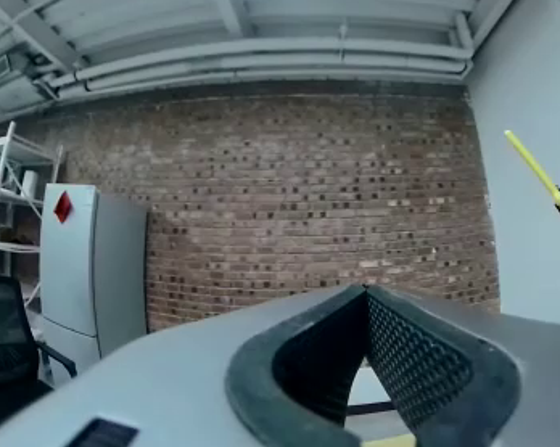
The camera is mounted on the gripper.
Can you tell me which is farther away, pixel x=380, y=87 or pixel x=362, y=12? Pixel x=380, y=87
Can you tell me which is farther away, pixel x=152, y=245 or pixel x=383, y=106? Pixel x=152, y=245
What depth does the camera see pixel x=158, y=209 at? 1.87 m
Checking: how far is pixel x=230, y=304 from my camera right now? 1.73 m
